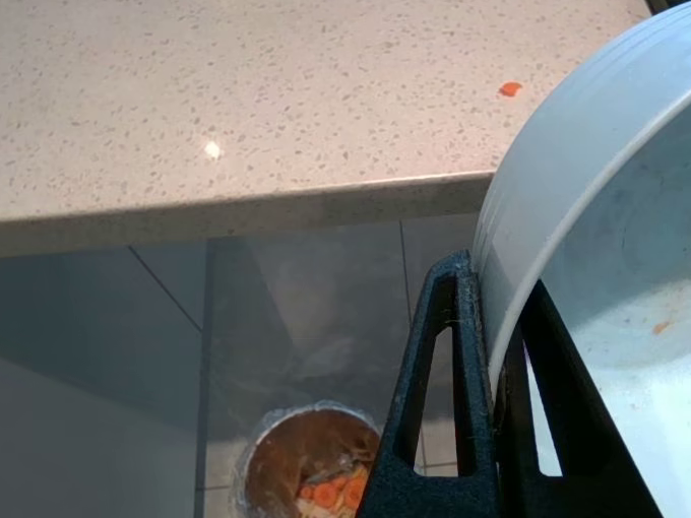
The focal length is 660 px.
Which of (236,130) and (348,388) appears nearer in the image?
(236,130)

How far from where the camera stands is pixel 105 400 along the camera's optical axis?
2.496 feet

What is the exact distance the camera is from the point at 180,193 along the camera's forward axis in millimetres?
372

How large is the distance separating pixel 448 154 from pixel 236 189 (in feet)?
0.385

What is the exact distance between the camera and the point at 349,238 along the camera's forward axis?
1.299 metres

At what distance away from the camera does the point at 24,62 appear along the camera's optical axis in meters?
0.431

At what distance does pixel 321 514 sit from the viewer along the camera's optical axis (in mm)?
1040

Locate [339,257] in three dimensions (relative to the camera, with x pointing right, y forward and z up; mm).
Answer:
(-7, 1287, 0)

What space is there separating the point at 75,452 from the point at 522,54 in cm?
57.0

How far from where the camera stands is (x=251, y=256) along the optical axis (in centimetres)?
130.5

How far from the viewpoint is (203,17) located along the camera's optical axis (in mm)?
437

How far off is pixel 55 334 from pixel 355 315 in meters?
0.626

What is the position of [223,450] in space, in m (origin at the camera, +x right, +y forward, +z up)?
(-0.206, 1.133, -0.328)

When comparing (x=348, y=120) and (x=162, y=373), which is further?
(x=162, y=373)

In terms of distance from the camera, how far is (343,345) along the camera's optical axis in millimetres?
1199

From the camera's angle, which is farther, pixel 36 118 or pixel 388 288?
pixel 388 288

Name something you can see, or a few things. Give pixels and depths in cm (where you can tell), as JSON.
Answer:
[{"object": "orange crumb", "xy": [510, 88], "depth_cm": 38.6}, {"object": "trash bin", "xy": [301, 486]}]
